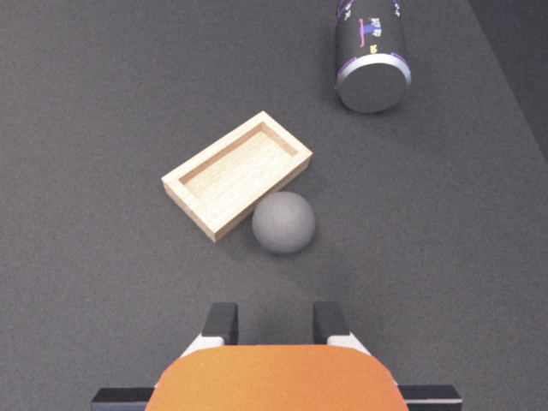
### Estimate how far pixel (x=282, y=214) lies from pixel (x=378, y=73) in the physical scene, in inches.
6 inches

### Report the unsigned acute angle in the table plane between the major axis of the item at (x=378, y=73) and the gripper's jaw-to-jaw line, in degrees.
84°

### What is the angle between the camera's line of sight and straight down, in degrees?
29°

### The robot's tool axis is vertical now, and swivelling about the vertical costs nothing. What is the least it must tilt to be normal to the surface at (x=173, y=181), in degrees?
0°

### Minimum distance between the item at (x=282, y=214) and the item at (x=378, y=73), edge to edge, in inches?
5 inches

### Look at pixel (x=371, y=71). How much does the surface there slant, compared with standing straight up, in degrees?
0°

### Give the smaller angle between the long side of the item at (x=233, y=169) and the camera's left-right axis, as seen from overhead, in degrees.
46°

